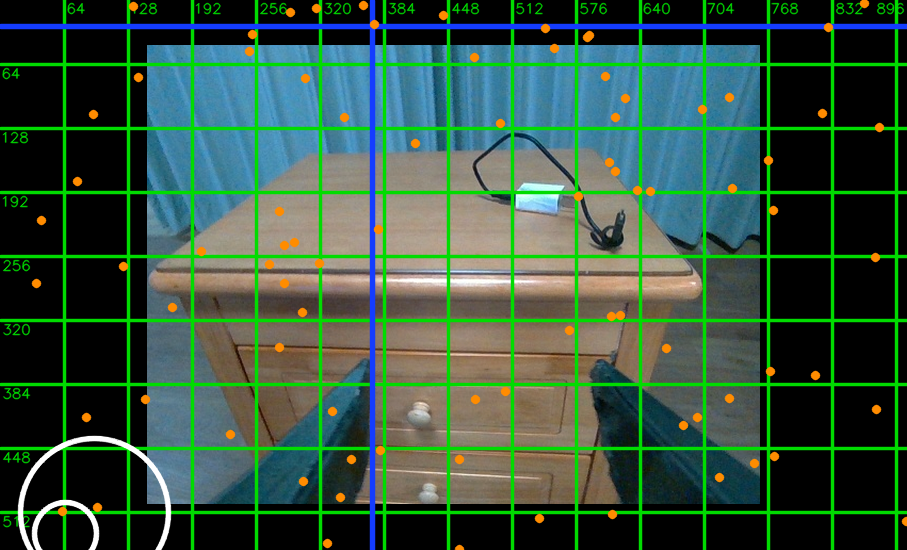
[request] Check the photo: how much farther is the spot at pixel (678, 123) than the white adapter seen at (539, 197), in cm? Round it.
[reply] 76
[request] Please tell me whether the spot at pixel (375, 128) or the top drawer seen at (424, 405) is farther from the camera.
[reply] spot at pixel (375, 128)
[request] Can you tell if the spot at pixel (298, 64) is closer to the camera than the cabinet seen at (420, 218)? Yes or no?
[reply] No
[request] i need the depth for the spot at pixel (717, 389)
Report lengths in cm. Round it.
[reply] 88
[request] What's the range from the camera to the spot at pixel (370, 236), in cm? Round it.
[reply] 42
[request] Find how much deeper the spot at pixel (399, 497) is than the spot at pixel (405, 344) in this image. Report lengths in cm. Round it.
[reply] 13
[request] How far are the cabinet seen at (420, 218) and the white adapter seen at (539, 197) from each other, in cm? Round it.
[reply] 13
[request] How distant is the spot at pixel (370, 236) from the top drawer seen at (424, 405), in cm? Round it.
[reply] 18
